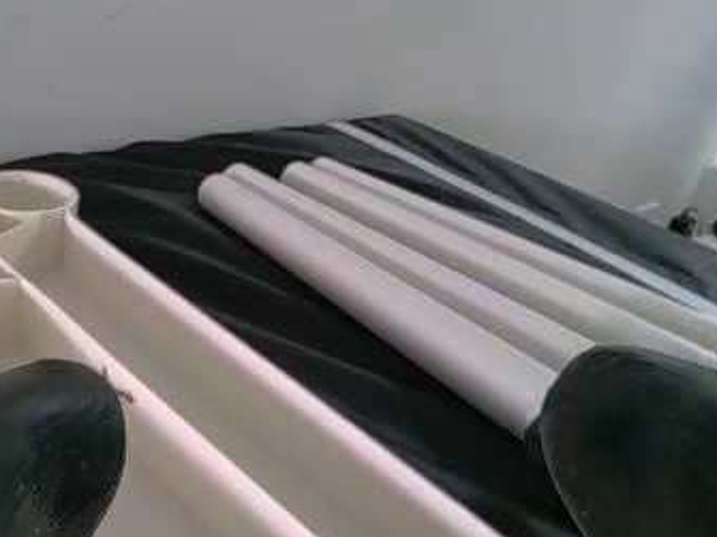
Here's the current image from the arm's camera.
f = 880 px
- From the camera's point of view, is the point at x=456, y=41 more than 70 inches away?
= No.
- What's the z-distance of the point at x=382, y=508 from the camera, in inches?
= 13
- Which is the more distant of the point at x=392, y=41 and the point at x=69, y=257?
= point at x=392, y=41
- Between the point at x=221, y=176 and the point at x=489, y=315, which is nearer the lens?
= point at x=489, y=315
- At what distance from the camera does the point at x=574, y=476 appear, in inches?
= 4
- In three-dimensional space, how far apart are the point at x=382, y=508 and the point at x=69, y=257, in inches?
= 9
